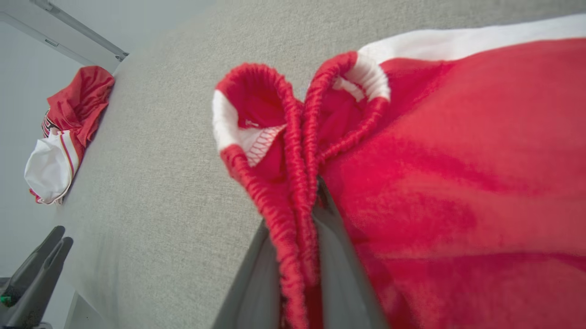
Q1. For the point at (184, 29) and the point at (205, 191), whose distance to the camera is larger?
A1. point at (184, 29)

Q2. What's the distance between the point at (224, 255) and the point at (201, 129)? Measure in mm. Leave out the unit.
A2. 125

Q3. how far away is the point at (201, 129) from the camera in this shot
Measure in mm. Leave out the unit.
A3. 226

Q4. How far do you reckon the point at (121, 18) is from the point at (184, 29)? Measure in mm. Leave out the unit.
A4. 706

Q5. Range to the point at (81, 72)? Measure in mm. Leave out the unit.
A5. 400

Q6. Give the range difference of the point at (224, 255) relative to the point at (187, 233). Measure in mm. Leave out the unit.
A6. -27

